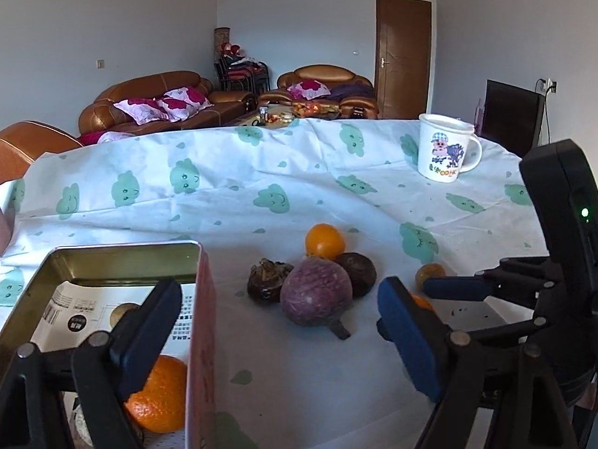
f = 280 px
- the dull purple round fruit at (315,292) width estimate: 46 mm
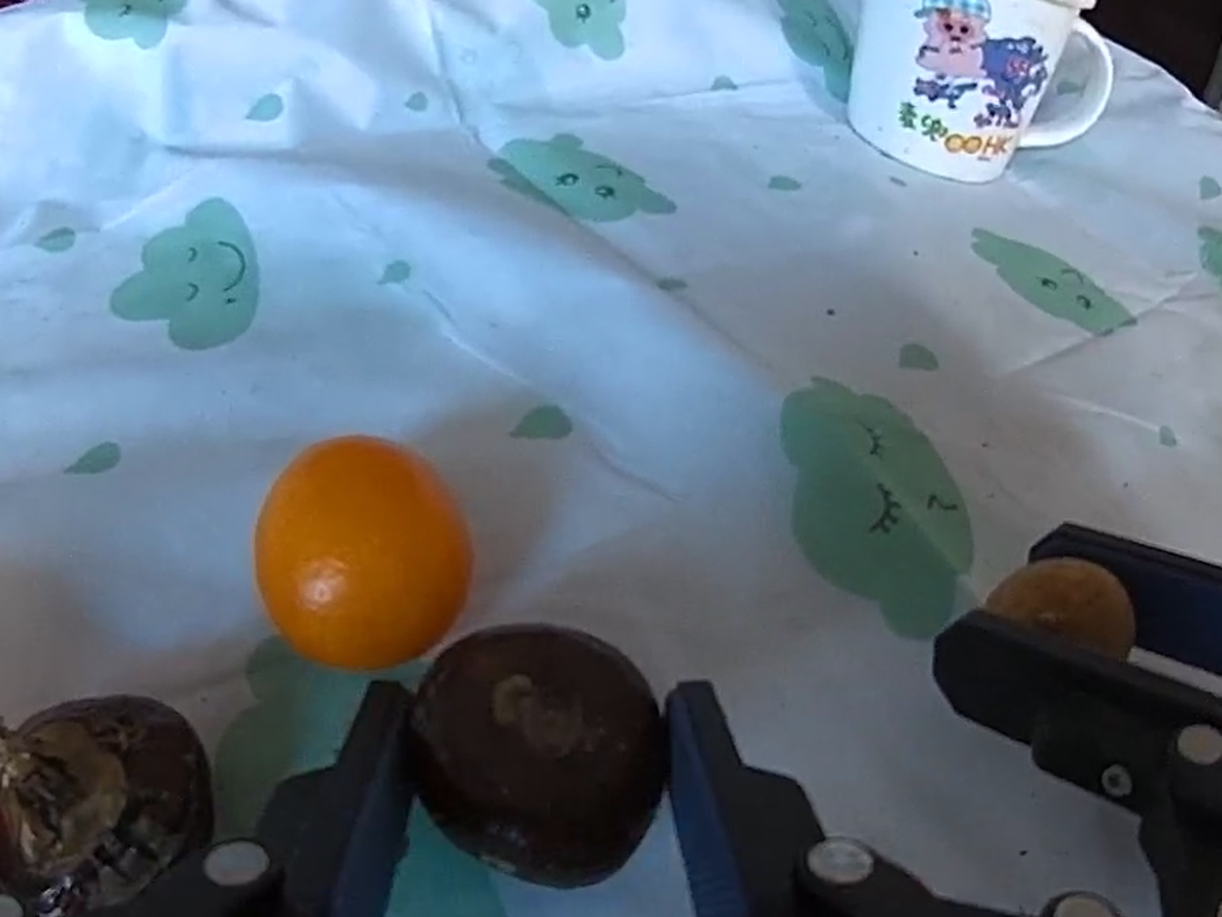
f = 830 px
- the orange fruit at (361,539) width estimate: 35 mm
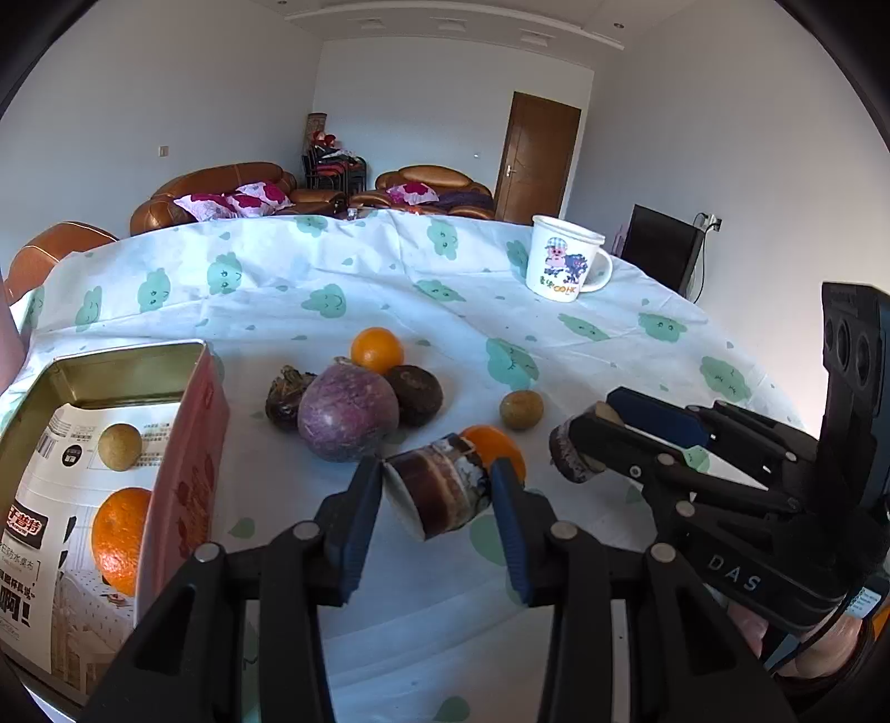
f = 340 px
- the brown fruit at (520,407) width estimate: 27 mm
